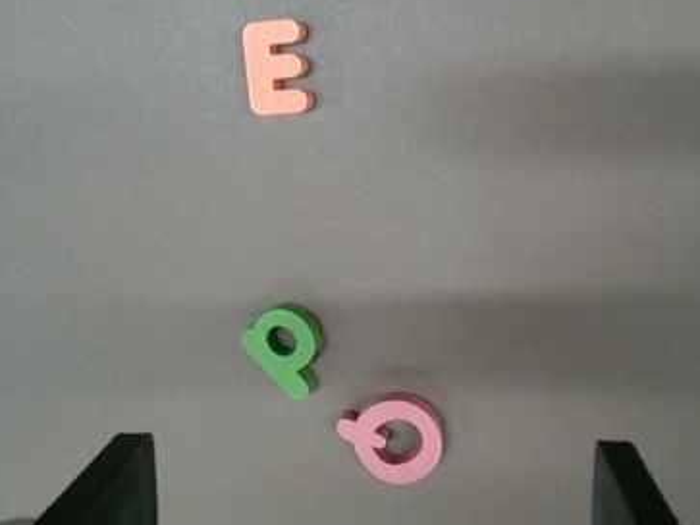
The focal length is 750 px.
Query: Relative to the gripper, how far over to the left or right is the small green letter at [286, 363] (cm)? Just the number. Use signs: + is right.
Result: -3.9
Query: Relative to the gripper, how far over to the left or right is the orange letter at [269, 68] (cm)? Just the number. Count right as positive.
Result: -4.2
Query: What vertical offset, in the gripper frame, lies between the orange letter at [269, 68] and the gripper's approach axis (cm)? Just the number. Count down as positive.
Result: -9.6
